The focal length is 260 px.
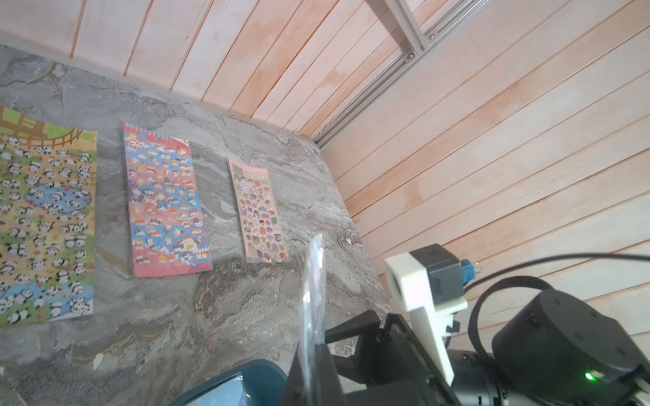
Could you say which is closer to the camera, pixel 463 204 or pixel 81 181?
pixel 81 181

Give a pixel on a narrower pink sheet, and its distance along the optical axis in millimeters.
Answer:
(260, 210), 498 millimeters

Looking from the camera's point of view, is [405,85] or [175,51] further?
[405,85]

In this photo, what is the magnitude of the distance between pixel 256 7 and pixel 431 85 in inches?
18.59

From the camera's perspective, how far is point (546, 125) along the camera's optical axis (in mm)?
595

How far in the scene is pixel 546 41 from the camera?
0.59 meters

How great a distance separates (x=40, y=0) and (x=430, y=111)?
29.36 inches

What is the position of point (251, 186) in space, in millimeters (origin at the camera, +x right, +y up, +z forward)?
(-145, 30, 511)

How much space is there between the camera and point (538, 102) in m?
0.60

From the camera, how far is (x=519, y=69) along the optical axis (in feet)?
2.03

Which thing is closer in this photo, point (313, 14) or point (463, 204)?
point (313, 14)

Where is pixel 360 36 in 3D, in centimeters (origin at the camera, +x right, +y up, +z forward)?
(7.9, 35.5, 61.4)

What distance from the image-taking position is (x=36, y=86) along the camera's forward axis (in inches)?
12.14

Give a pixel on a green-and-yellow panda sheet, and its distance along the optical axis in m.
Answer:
(23,218), 0.245 m

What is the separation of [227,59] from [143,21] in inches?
5.63

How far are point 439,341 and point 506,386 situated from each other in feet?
0.24

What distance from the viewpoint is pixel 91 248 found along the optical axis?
0.27 m

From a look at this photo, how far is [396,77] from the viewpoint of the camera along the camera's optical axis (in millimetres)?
738

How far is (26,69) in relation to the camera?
30.9 centimetres

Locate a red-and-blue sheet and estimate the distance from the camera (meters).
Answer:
[166, 206], 0.361 meters
